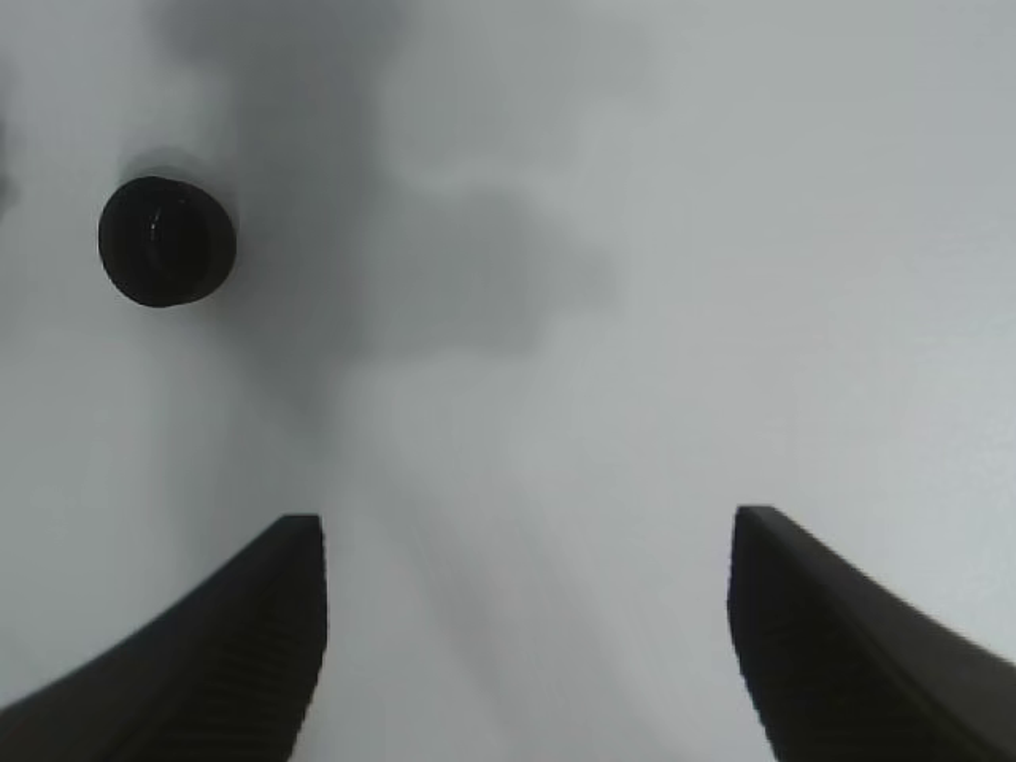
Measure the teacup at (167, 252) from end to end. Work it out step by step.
True size: about 5.0 cm
Edge pixels: (167, 178), (167, 307)
Size in pixels = 307 - 178 = 129 px
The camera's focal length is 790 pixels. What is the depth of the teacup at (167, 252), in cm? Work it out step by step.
Distance from the camera = focal length * true size / size in pixels = 790 * 5.0 / 129 = 30.6 cm
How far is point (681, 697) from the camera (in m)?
0.32
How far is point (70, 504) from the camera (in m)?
0.37
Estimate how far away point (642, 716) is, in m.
0.33
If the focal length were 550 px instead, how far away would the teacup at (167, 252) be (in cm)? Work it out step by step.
Distance from the camera = focal length * true size / size in pixels = 550 * 5.0 / 129 = 21.3 cm
